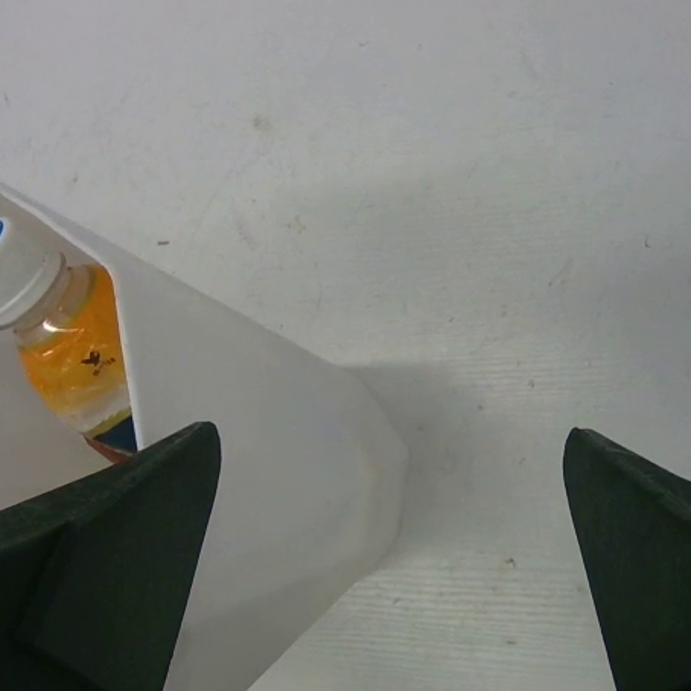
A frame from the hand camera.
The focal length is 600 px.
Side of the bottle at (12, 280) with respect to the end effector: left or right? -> Left
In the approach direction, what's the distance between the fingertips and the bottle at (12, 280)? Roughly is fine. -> 6cm
